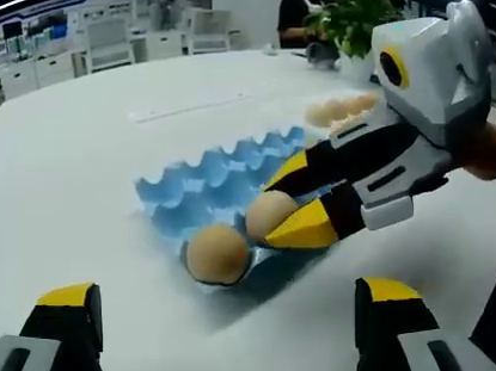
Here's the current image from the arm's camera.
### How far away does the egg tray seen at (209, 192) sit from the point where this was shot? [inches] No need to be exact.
9 inches

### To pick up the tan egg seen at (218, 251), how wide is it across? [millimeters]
41 millimeters

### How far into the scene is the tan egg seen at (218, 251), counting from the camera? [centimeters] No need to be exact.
15 centimeters

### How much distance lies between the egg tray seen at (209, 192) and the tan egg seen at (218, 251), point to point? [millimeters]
88 millimeters

